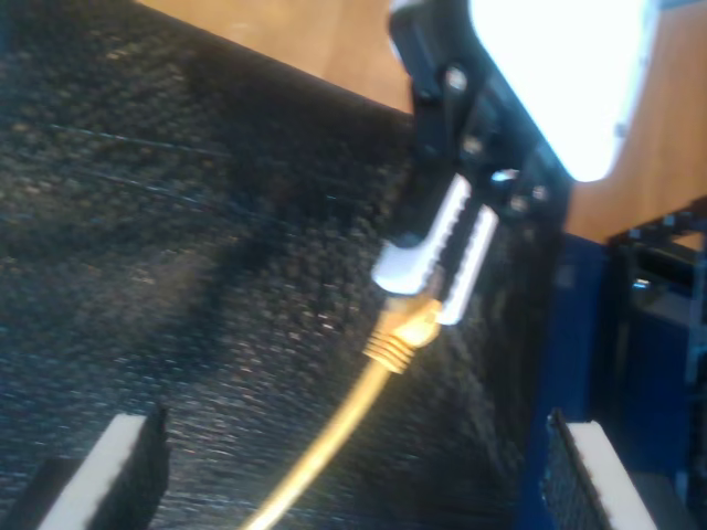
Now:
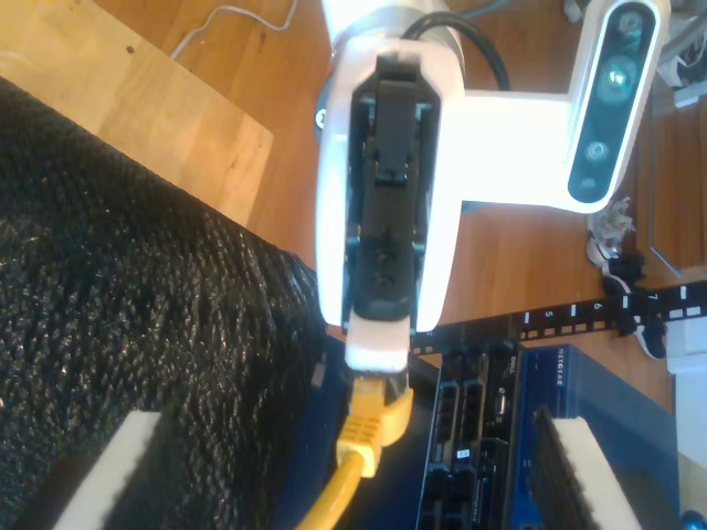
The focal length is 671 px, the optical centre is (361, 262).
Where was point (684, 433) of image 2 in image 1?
out of view
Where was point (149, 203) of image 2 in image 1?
[366, 126]
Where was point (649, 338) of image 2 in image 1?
out of view
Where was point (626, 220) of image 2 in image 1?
out of view
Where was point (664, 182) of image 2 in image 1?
out of view
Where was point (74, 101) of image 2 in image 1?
[297, 54]
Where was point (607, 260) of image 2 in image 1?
out of view
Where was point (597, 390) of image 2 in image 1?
out of view
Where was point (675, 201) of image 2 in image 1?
out of view
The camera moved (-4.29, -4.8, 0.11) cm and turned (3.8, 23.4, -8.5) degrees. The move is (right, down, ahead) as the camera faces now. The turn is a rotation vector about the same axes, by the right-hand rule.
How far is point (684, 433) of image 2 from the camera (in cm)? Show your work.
In image 1: out of view, so can't triangulate
Depth ≈ 305.1 cm
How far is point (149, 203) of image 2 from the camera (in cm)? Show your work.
In image 1: (366, 126)
Lens distortion: small
With the camera's turn undone = (366, 126) rotated by (-3.8, -23.4, 8.5) degrees = (98, 144)
Disparity in y = 144 − 203 = -59 px
Pixels from centre = 144 − 262 = -118 px
Depth = (focal length × move down − pixels from centre × move ahead) ÷ disparity = (671 × (-4.8) − (-118) × 0.11) ÷ (-59) = (-3220.8 − (-12.98)) ÷ (-59) = -3207.82 ÷ (-59) = 54.4 cm
